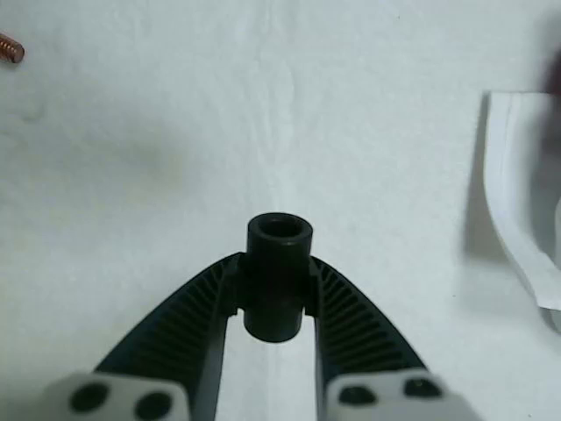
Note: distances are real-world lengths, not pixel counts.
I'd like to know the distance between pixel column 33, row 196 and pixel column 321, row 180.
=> roughly 14.0 centimeters
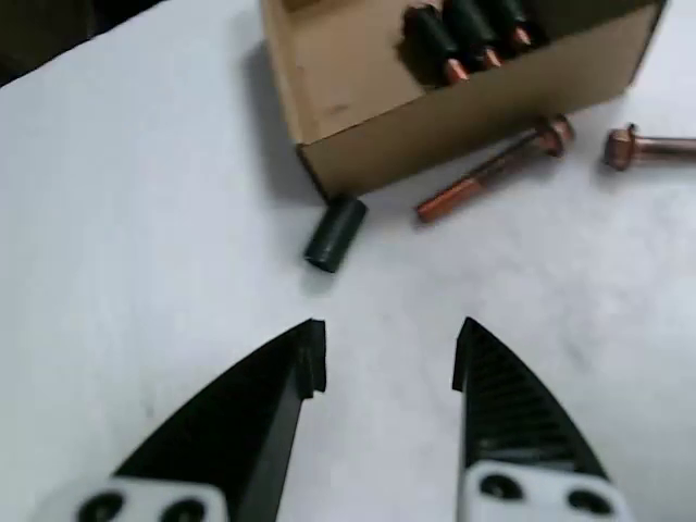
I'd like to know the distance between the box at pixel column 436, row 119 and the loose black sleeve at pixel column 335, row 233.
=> roughly 6.6 centimeters
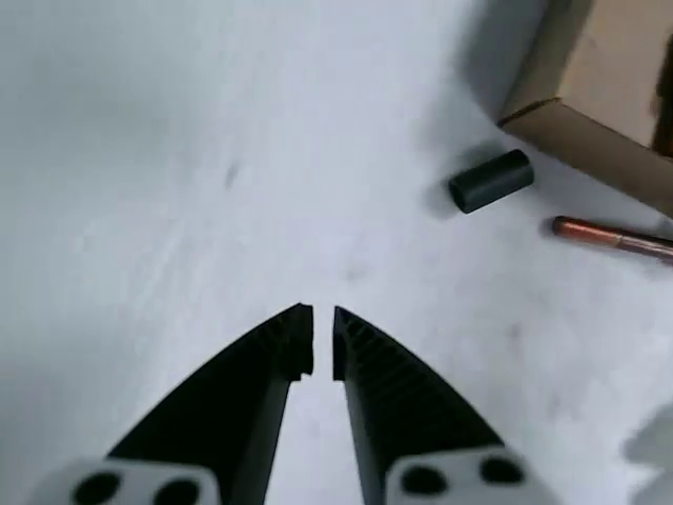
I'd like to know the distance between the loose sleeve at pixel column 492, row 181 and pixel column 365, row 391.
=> roughly 14.3 centimeters
